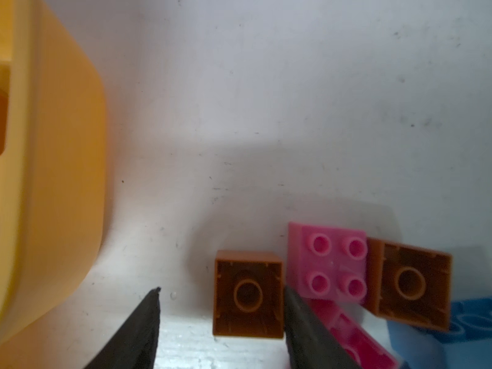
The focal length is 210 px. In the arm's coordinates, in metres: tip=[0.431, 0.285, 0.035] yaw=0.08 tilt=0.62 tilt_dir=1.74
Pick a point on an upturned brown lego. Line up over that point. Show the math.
Upturned brown lego: pixel (247, 294)
Spot straight below the gripper: (223, 296)
Gap right in the picture ≈ 0.012 m
Gap up in the picture ≈ 0.001 m
Picture right, in the arm's axes = (cos(yaw), sin(yaw)) = (cos(0.08), sin(0.08)) = (0.997, 0.080)
Picture up, in the arm's axes = (-sin(yaw), cos(yaw)) = (-0.080, 0.997)
Move = gap right × picture right + gap up × picture up = 0.012 × (0.997, 0.080) + 0.001 × (-0.080, 0.997) = (0.012, 0.002) m
Goal = tip + move = (0.431, 0.285) + (0.012, 0.002) = (0.443, 0.287) m
Distance to move = √(0.012² + 0.002²) = 0.012 m
Already lined up (within 0.02 m)? 0.012 < 0.02, so yes
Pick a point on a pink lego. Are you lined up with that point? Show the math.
Pink lego: pixel (327, 261)
Spot straight below the gripper: (223, 296)
Gap right in the picture ≈ 0.050 m
Gap up in the picture ≈ 0.016 m
Picture right, in the arm's axes = (cos(yaw), sin(yaw)) = (cos(0.08), sin(0.08)) = (0.997, 0.080)
Picture up, in the arm's axes = (-sin(yaw), cos(yaw)) = (-0.080, 0.997)
Move = gap right × picture right + gap up × picture up = 0.050 × (0.997, 0.080) + 0.016 × (-0.080, 0.997) = (0.049, 0.020) m
Goal = tip + move = (0.431, 0.285) + (0.049, 0.020) = (0.480, 0.305) m
Distance to move = √(0.049² + 0.020²) = 0.053 m
Lined up (within 0.02 m)? 0.053 ≥ 0.02, so no
